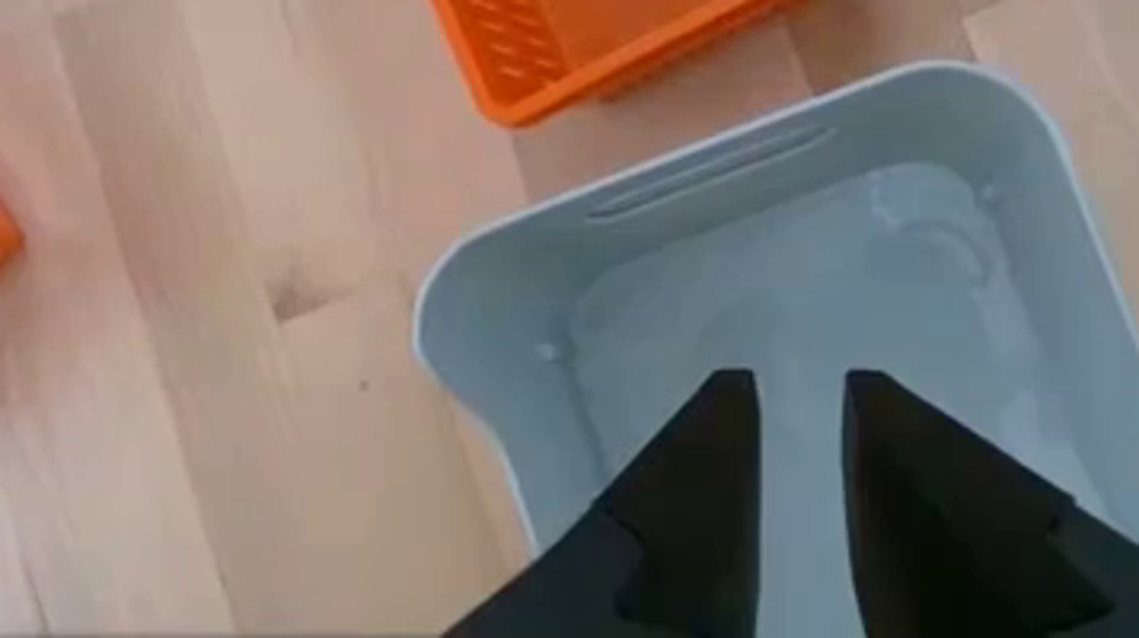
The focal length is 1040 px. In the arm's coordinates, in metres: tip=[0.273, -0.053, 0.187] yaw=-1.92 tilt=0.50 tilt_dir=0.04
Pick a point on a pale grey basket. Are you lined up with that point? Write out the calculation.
Pale grey basket: pixel (811, 314)
Going straight down, the gripper lands at: (891, 382)
Gap right in the picture ≈ -0.022 m
Gap up in the picture ≈ 0.019 m
Picture right, in the arm's axes = (cos(yaw), sin(yaw)) = (cos(-1.92), sin(-1.92)) = (-0.342, -0.940)
Picture up, in the arm's axes = (-sin(yaw), cos(yaw)) = (0.940, -0.342)
Move = gap right · picture right + gap up · picture up = -0.022 · (-0.342, -0.940) + 0.019 · (0.940, -0.342) = (0.025, 0.014) m
Goal = tip + move = (0.273, -0.053) + (0.025, 0.014) = (0.298, -0.039) m
Distance to move = √(0.025² + 0.014²) = 0.029 m
Lined up (within 0.02 m)? 0.029 ≥ 0.02, so no
